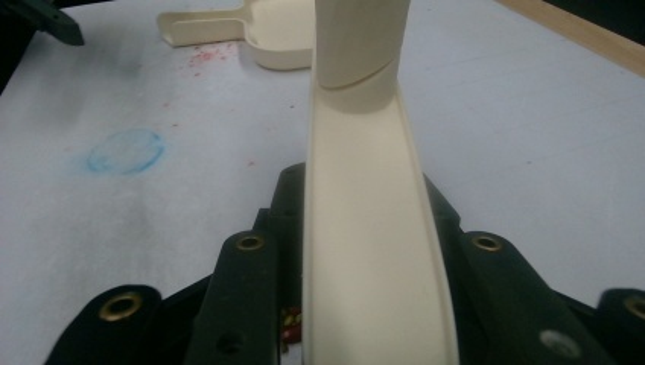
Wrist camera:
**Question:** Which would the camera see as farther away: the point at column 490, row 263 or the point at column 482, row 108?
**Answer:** point at column 482, row 108

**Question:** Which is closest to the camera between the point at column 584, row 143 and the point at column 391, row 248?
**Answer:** point at column 391, row 248

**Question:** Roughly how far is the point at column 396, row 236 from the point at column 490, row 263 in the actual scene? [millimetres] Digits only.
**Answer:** 20

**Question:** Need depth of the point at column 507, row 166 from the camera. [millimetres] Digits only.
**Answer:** 199

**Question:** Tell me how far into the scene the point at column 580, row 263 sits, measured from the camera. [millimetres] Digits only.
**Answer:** 156

